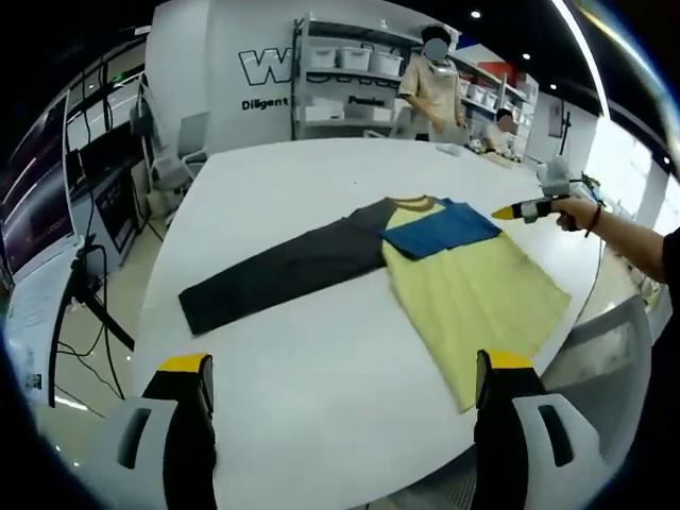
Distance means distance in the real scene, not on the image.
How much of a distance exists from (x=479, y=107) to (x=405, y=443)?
13.879ft

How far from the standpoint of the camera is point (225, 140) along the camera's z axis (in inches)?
80.34

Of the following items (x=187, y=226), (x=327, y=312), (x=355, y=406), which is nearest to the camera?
(x=355, y=406)

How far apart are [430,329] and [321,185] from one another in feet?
1.46

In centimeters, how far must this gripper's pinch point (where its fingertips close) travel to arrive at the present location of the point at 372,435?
13.3

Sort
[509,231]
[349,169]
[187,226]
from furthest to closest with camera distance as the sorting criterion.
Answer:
[349,169] > [509,231] > [187,226]

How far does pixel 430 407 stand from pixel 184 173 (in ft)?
7.41

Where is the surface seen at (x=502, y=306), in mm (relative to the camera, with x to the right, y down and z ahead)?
(247, 81, 286)

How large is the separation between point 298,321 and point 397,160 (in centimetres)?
73.3

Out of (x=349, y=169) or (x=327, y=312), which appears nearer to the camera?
(x=327, y=312)

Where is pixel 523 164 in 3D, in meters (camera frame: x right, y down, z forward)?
(1.600, -0.816, 1.429)

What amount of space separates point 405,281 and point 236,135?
258.6 cm

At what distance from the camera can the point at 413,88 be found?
48.69 inches

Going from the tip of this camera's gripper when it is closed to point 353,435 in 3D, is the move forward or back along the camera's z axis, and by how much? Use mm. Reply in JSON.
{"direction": "forward", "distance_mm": 41}

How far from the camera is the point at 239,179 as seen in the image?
1.954 feet

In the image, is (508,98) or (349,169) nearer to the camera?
(349,169)

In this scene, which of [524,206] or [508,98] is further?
[508,98]

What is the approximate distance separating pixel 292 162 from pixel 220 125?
79.64 inches

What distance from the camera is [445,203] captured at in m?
0.53

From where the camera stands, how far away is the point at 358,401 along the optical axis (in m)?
0.19

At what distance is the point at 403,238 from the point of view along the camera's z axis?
0.39 metres

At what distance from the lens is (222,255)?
1.125ft

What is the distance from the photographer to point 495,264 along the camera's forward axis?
36.2cm

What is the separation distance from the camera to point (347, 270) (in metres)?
0.33

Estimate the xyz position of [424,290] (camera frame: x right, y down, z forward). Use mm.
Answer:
(114, 51, 309)

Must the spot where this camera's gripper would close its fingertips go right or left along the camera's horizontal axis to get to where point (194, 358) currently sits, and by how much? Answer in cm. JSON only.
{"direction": "left", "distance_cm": 7.1}

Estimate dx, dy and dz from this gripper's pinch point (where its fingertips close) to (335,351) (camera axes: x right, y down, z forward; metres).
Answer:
(-0.009, 0.057, 0.113)
